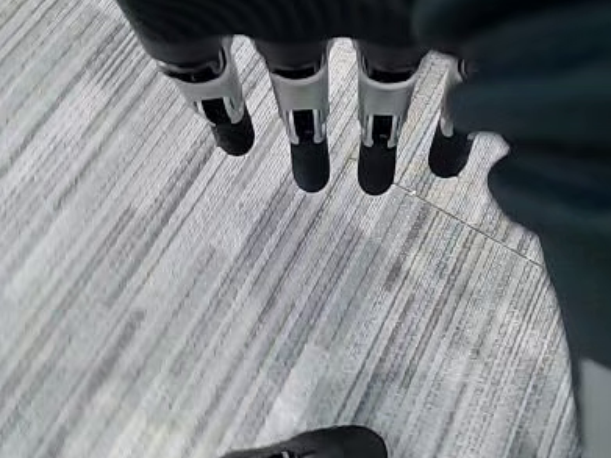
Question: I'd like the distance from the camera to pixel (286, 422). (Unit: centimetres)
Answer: 50.0 cm

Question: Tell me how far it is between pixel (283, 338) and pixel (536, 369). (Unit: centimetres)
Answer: 30.2 cm

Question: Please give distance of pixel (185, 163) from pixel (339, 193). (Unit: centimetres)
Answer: 17.7 cm

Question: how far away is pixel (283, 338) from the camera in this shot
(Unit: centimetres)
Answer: 52.5 cm

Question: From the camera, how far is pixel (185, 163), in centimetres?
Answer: 56.8 cm

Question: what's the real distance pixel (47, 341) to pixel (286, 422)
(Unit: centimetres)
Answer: 24.7 cm

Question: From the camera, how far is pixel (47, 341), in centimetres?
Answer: 49.8 cm

